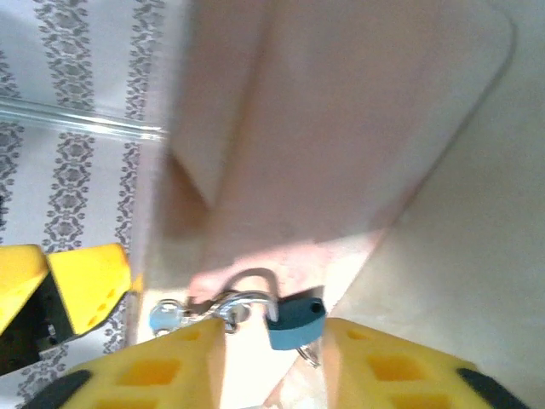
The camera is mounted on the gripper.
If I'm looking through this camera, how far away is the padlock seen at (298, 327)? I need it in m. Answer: Approximately 0.120 meters
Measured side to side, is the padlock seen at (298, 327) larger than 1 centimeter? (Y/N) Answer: Y
